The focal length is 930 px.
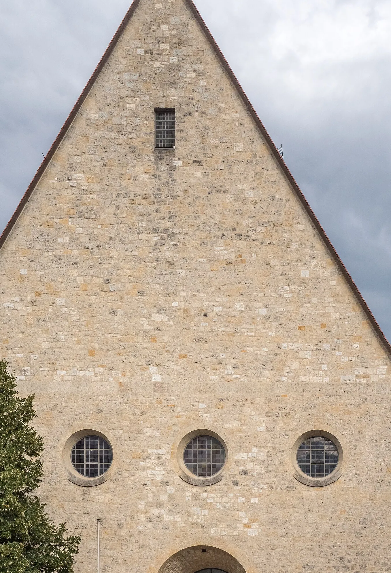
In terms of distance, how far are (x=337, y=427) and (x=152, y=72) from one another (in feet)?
38.8

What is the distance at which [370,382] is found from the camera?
25871 mm

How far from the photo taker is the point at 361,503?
25067 mm

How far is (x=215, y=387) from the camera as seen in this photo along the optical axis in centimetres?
2600

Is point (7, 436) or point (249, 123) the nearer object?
point (7, 436)

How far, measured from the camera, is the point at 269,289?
26.6 m

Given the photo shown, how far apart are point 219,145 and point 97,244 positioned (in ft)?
15.3

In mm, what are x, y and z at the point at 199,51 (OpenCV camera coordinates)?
(109, -7105, 28160)

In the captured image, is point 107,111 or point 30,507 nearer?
point 30,507

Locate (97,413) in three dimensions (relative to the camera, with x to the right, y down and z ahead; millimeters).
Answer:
(-2768, 3588, 25955)

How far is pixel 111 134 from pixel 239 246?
16.7ft

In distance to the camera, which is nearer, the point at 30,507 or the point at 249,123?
the point at 30,507

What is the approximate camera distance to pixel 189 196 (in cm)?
2721

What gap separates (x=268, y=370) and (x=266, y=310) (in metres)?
1.72

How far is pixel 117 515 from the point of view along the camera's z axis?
25192 mm

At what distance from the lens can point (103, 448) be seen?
2606cm

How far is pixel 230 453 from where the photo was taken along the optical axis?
25.5m

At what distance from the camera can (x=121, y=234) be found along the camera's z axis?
88.7 ft

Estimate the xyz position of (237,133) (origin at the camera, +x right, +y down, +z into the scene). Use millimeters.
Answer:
(1250, -4538, 27571)

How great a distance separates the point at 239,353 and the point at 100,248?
16.6 feet

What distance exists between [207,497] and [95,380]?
179 inches
